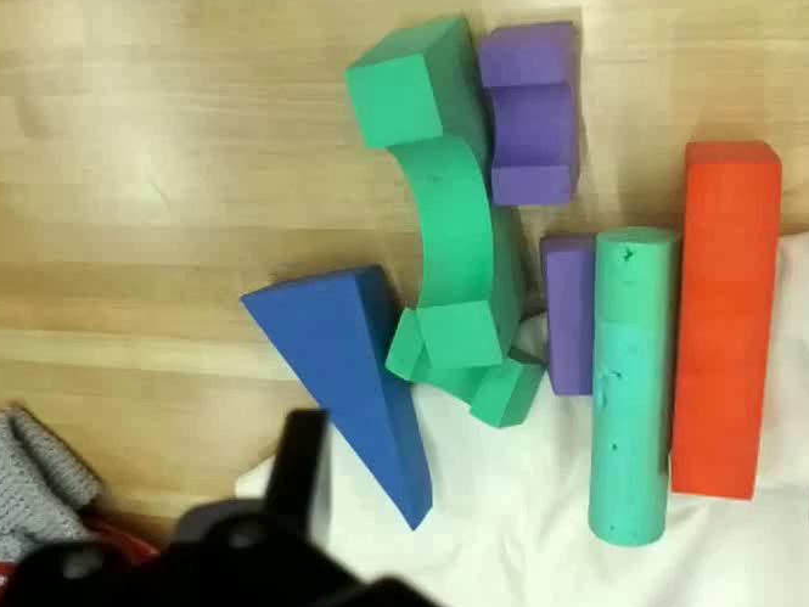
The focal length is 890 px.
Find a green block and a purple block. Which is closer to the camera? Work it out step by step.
Green block: at (416, 101), depth ~ 37.2 cm
Purple block: at (567, 253), depth ~ 43.1 cm
Comparison: 37.2 < 43.1
Answer: green block
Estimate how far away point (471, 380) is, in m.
0.472
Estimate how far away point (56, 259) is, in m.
0.566
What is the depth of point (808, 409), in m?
0.446
